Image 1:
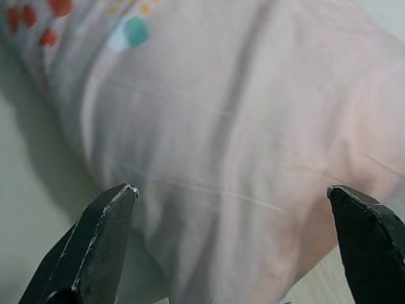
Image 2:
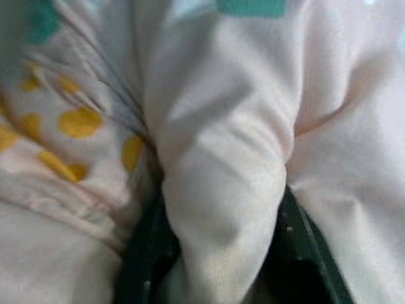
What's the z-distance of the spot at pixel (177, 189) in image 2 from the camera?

Its depth is about 6.8 centimetres.

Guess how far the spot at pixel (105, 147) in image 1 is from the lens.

26.0 centimetres, roughly.

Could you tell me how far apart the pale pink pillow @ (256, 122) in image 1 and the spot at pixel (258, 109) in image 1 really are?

Straight line: 1.2 centimetres.

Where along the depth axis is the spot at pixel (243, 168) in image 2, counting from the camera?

It's 6.3 centimetres away.

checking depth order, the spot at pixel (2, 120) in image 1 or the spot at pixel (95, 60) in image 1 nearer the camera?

The spot at pixel (95, 60) in image 1 is nearer.

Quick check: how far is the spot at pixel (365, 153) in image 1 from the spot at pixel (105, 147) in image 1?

I get 22.2 centimetres.

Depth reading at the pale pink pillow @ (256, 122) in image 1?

The pale pink pillow @ (256, 122) in image 1 sits about 26.6 centimetres away.

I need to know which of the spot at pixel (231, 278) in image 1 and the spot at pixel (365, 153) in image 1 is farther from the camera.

The spot at pixel (365, 153) in image 1, I'd say.

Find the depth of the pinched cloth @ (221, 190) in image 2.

I'd say 6.1 centimetres.

